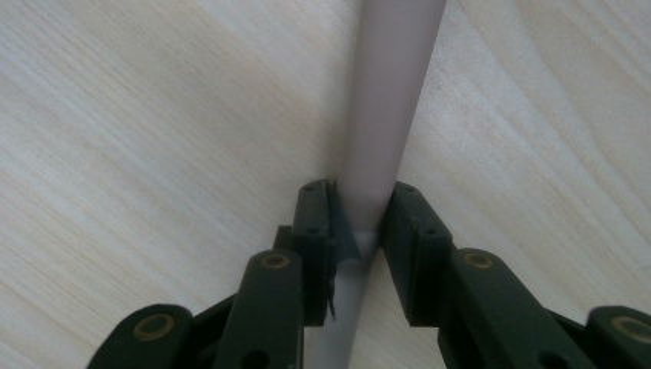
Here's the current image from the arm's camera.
pale rod-like handle position in the image: (384, 116)
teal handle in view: No.
